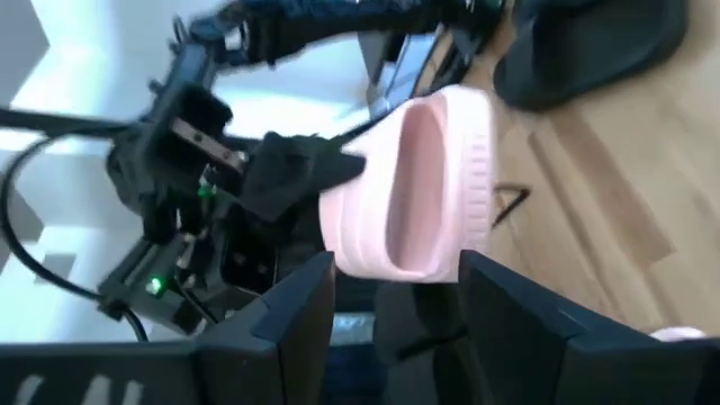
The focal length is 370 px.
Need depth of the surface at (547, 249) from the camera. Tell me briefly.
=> Approximately 48.5 centimeters.
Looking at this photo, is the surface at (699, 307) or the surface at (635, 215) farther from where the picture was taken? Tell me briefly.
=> The surface at (635, 215) is the more distant one.
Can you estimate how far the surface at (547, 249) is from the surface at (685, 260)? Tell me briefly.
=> Around 16.5 centimeters, point to point.
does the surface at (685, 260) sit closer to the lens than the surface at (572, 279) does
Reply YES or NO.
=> YES
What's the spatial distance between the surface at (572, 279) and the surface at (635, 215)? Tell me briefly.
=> 10.8 centimeters or so.
